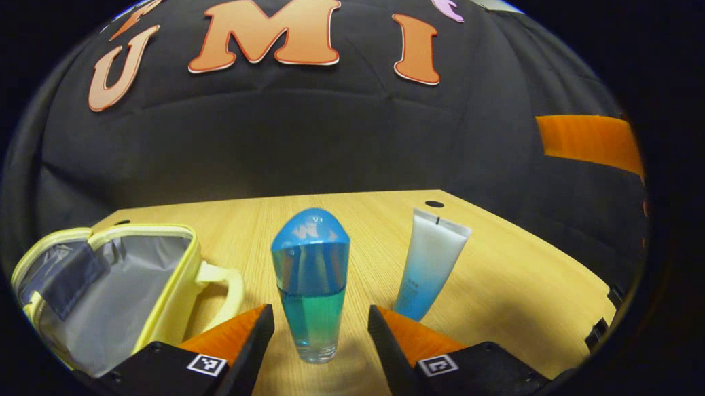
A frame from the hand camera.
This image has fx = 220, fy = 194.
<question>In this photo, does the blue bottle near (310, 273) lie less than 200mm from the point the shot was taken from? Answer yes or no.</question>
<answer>Yes.</answer>
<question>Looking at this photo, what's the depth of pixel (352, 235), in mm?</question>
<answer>That's 383mm.</answer>
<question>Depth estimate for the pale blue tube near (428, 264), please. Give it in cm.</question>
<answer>Roughly 15.2cm.</answer>
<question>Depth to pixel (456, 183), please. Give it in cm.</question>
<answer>Maybe 76.5cm.</answer>
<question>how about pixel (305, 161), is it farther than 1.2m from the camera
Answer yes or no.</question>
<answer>No.</answer>
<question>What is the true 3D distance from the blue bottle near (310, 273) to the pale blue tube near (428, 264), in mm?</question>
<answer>Just about 101mm.</answer>
